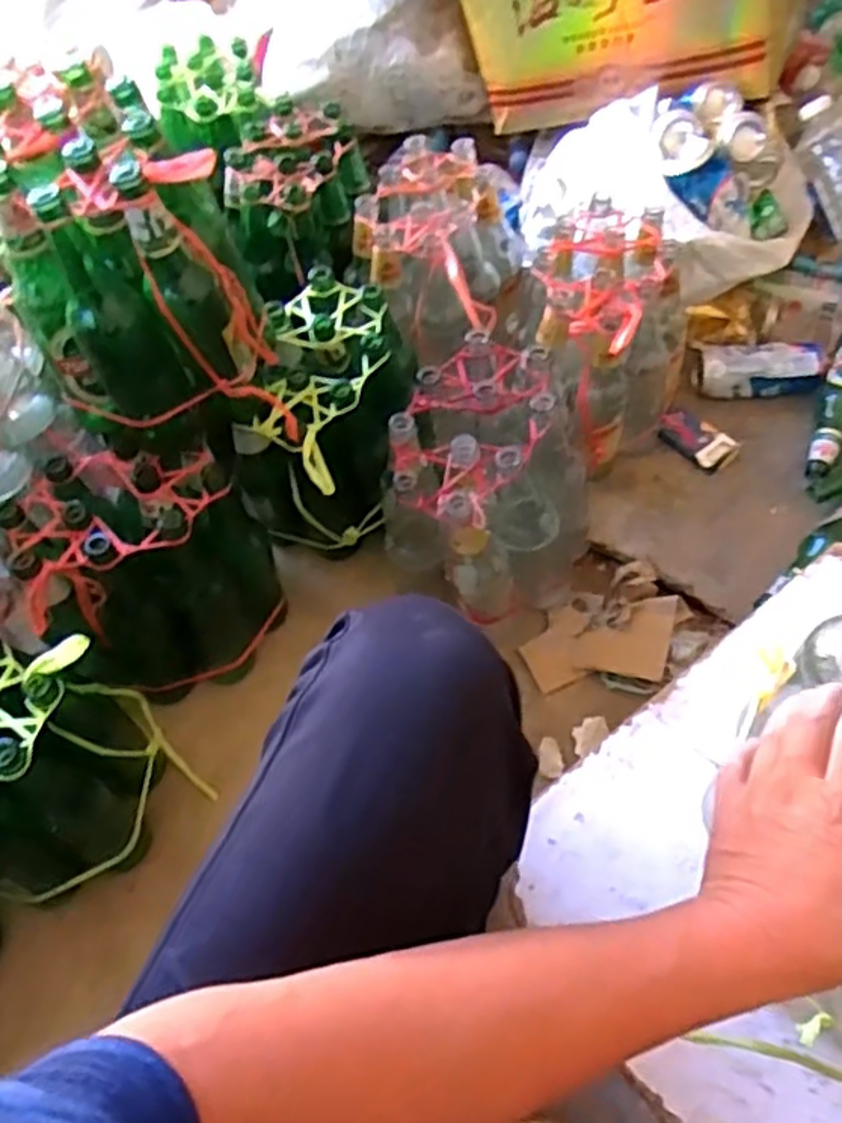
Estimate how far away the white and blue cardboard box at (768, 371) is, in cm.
116.1
